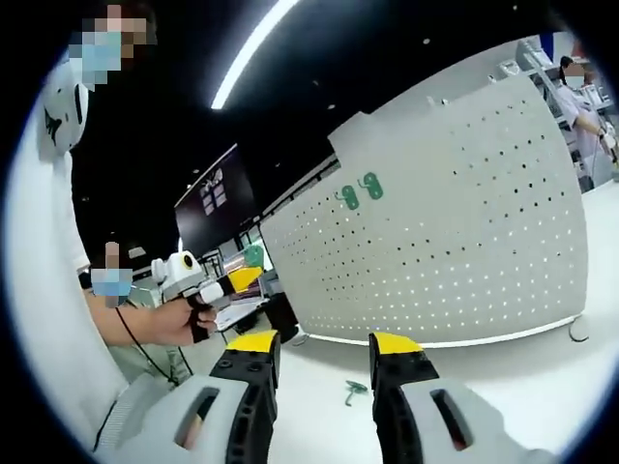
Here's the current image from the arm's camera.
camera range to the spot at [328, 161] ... 146 inches
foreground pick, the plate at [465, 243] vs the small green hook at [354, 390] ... The plate
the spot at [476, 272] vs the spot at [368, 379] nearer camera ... The spot at [476, 272]
